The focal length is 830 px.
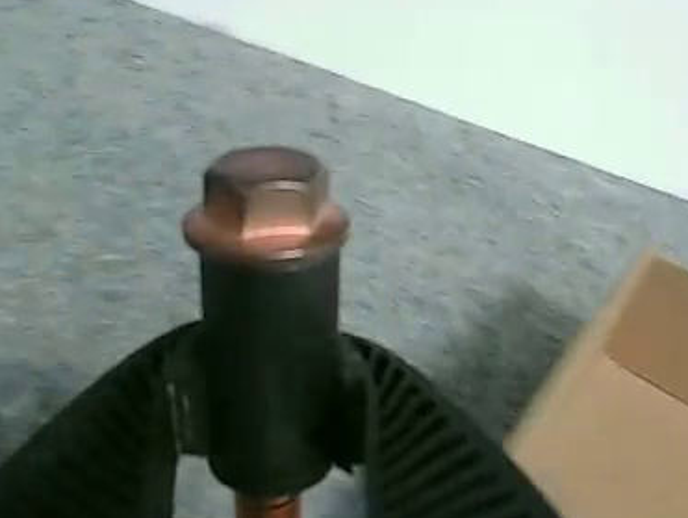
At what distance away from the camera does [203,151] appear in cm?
35.7

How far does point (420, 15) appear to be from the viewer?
1.394 feet

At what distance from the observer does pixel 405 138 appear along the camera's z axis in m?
0.412

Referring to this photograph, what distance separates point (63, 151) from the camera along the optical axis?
0.331 meters

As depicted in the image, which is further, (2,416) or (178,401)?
(2,416)

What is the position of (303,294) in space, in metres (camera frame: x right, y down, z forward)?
(-0.005, 0.005, 0.110)

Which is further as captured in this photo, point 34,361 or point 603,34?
point 603,34

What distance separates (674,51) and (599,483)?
0.231 metres

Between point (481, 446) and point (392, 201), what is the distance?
0.265 meters

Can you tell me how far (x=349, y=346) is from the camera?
4.94 inches

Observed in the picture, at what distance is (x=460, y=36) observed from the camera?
42.5 centimetres

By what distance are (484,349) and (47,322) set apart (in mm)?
150

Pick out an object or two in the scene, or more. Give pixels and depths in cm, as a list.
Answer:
- copper bolt (267,208): 10.5 cm
- black sleeve (267,364): 11.2 cm

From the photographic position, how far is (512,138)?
0.442m

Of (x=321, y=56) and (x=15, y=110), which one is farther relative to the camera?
(x=321, y=56)

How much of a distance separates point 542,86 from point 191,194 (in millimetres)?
200

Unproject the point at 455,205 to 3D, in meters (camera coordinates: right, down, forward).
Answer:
(0.050, -0.024, 0.376)

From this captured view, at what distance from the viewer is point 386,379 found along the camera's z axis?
11.8 cm
